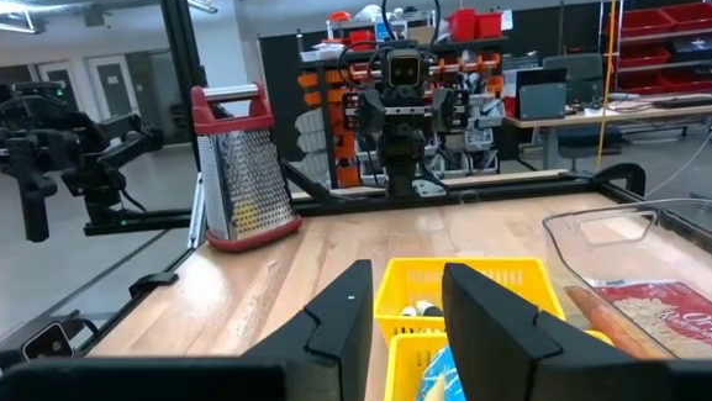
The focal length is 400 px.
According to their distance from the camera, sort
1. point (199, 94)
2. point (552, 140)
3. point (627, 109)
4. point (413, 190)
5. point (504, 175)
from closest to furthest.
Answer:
point (199, 94) < point (413, 190) < point (504, 175) < point (627, 109) < point (552, 140)

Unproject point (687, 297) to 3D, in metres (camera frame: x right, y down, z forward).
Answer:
(0.283, 0.083, 0.331)

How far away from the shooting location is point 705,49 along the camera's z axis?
3317mm

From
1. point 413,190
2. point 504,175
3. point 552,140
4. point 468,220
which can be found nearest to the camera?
point 468,220

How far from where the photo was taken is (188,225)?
787 millimetres

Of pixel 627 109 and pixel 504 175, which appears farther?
pixel 627 109

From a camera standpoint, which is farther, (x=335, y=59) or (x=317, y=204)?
(x=335, y=59)

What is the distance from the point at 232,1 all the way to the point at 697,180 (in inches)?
180.62

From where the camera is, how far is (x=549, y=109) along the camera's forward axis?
2.097m

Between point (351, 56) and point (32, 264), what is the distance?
255.5 centimetres

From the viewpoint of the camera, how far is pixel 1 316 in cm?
213.0

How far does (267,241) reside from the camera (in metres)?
0.651

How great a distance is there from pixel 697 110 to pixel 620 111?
349 millimetres

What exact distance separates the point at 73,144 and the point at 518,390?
2.771 feet

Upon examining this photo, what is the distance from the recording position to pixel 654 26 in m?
3.430

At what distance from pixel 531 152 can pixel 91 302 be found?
3.092 m

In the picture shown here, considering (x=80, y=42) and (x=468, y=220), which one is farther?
(x=80, y=42)

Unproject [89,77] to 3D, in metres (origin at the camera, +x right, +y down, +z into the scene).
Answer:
(-2.966, -1.374, 4.588)

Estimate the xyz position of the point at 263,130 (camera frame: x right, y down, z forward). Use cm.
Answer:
(-14.7, -11.2, 65.2)

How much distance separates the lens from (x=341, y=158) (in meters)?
2.647

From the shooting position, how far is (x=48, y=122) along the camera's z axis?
2.328ft

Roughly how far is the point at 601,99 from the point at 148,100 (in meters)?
4.490

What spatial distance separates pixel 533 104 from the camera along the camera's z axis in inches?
82.64
